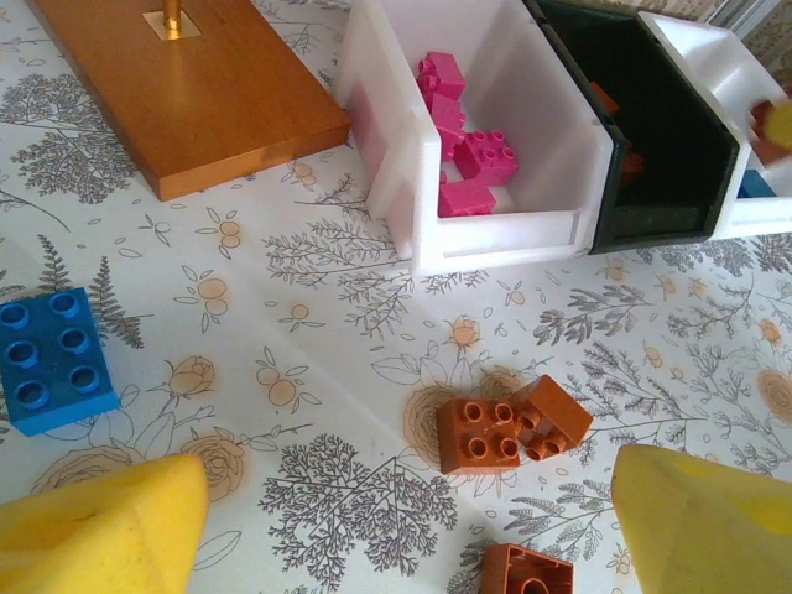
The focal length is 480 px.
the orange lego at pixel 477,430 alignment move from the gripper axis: right 33 millimetres and down 79 millimetres
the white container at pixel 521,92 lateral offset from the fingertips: right 77 millimetres
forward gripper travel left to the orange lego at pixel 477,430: 103 millimetres
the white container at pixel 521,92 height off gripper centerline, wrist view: up 56 millimetres
